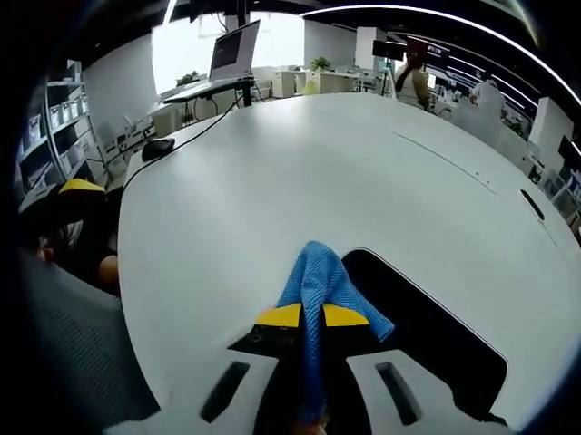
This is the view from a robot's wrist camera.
Q: The blue cleaning cloth at (318, 276): less than 9 centimetres from camera?
Options: Yes | No
A: No
Q: How far is the point at (424, 241) from me, looking through this camera?
Options: 32.1 centimetres | 59.4 centimetres | 17.4 centimetres | 9.4 centimetres
A: 17.4 centimetres
Q: How far does the camera sit from the point at (432, 173)?
Options: 9.1 centimetres | 18.9 centimetres | 27.2 centimetres | 13.1 centimetres
A: 27.2 centimetres
Q: Report the depth value at the point at (312, 284).
Options: 6.4 centimetres | 11.5 centimetres | 20.9 centimetres | 37.7 centimetres
A: 11.5 centimetres
